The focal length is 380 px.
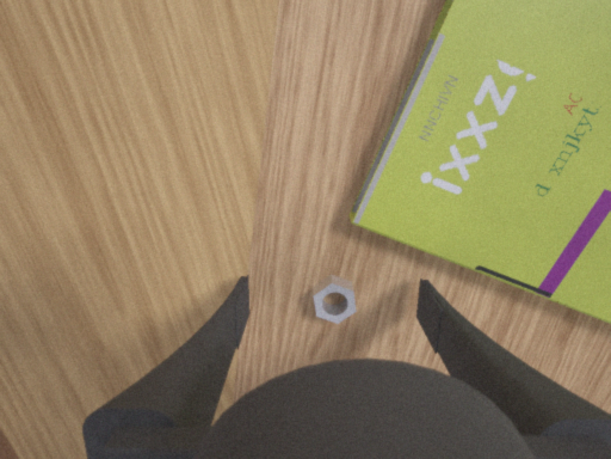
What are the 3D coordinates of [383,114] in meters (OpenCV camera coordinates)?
(0.028, -0.041, 0.136)

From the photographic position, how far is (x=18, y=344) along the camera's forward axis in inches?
6.83

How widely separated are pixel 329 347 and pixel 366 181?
76mm

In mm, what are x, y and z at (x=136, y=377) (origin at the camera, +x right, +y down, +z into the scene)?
(-79, 69, 178)

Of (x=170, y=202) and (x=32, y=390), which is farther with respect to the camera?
(x=32, y=390)

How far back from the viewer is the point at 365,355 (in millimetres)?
170

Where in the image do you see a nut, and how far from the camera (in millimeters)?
(337, 308), 158 millimeters

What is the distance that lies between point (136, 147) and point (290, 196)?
0.060 meters

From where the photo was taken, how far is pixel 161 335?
0.170m

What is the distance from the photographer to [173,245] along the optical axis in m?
0.156

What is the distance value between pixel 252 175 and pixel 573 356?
0.523 ft

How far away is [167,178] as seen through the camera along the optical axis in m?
0.147

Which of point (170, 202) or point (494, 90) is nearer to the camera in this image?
point (494, 90)

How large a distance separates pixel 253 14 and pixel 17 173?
4.27 inches

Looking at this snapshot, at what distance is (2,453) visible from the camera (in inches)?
47.51

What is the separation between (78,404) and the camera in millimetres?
184

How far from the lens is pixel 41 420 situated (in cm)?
18.8

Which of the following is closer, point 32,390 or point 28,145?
point 28,145
